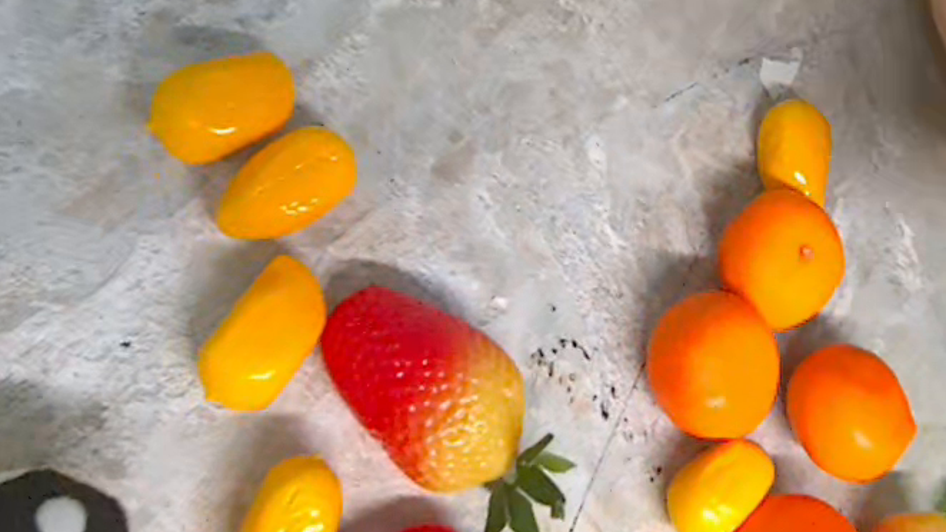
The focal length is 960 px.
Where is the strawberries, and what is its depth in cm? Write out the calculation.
Location: (422, 385)
Endpoints: (344, 302), (510, 468)
Span in the image = √((510 - 344)² + (468 - 302)²) = 235 px
Physical span ≈ 6.1 cm
Distance = focal length × physical span / span in the image = 960 × 6.1 / 235 = 24.9 cm
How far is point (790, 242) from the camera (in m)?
0.315
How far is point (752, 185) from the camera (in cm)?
35.0
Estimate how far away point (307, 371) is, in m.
0.266
